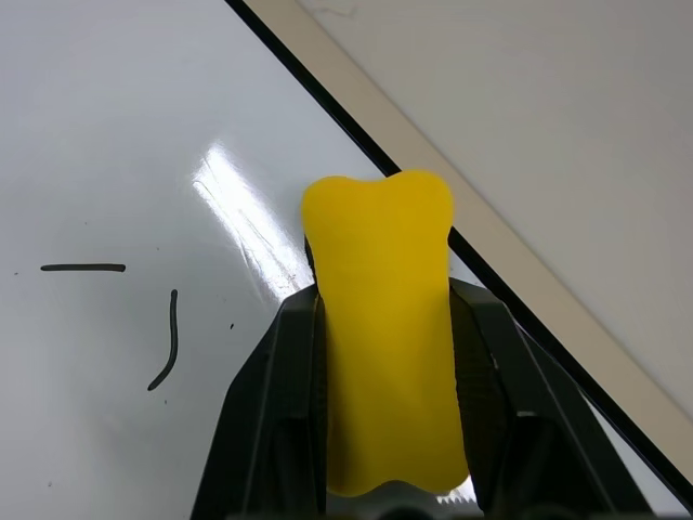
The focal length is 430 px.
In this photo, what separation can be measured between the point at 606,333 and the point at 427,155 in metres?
0.07

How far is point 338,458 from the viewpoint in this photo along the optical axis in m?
0.09

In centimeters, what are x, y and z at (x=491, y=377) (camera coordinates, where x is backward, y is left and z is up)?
(-6.8, -2.4, -1.9)

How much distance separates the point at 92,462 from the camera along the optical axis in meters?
0.10

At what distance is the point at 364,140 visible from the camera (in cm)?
12.3

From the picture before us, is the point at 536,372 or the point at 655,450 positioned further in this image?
the point at 655,450

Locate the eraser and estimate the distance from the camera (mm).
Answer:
(383, 324), 88 mm

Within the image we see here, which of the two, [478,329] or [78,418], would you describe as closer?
[478,329]

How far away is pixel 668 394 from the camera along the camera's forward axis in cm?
10.7

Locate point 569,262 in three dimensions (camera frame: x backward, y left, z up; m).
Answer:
(-0.115, -0.062, -0.001)

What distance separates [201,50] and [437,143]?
0.254 feet

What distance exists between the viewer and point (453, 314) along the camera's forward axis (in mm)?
89

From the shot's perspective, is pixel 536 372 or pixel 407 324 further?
pixel 407 324

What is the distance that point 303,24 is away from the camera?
0.441 ft

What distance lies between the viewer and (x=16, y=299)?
0.367 feet

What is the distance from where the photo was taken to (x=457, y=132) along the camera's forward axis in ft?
0.41

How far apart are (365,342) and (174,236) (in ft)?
0.21

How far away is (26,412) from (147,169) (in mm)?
70
